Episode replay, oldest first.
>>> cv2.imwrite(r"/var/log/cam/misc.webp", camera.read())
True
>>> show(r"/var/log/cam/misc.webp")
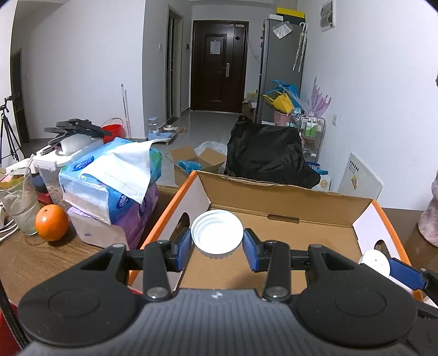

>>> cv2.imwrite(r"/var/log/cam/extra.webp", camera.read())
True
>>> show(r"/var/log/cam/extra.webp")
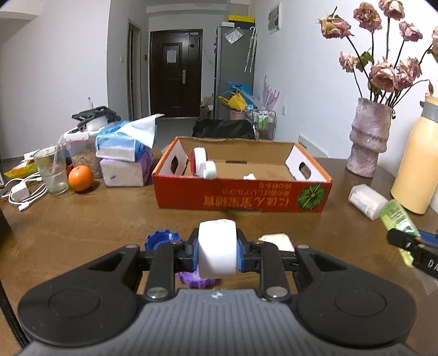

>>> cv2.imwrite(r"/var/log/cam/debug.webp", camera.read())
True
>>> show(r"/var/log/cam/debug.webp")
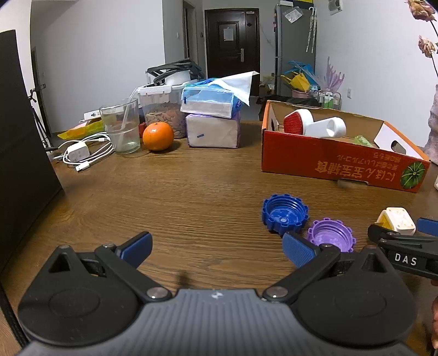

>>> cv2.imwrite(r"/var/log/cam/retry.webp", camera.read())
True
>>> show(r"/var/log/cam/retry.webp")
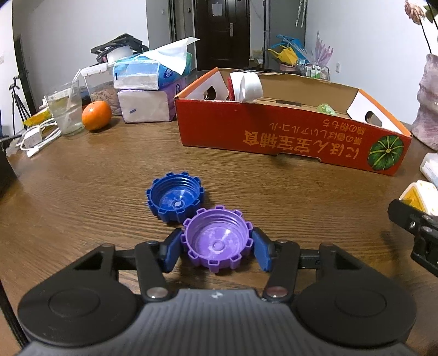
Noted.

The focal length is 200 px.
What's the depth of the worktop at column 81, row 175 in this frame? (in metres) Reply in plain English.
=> The distance between the lens and the worktop at column 81, row 175 is 0.25 m.
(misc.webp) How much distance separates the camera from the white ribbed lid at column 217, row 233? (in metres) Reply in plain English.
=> Looking through the camera, the white ribbed lid at column 217, row 233 is about 0.15 m away.
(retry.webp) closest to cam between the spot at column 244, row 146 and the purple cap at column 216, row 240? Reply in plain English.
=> Of the spot at column 244, row 146 and the purple cap at column 216, row 240, the shallower in depth is the purple cap at column 216, row 240.
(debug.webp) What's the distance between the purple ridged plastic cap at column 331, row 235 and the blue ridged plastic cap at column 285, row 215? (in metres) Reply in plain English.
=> The blue ridged plastic cap at column 285, row 215 lies at a distance from the purple ridged plastic cap at column 331, row 235 of about 0.06 m.
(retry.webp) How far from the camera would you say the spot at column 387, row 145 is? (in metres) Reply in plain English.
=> The spot at column 387, row 145 has a depth from the camera of 0.20 m.
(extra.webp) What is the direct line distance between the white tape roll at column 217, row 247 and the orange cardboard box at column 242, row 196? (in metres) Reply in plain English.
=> The Euclidean distance from the white tape roll at column 217, row 247 to the orange cardboard box at column 242, row 196 measures 0.25 m.
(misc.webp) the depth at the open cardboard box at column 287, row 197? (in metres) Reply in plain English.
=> The open cardboard box at column 287, row 197 is at a depth of 0.33 m.
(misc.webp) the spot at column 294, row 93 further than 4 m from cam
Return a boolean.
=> False
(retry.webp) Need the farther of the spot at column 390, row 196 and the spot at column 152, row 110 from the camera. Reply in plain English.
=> Between the spot at column 152, row 110 and the spot at column 390, row 196, the one that lies farther from the camera is the spot at column 152, row 110.
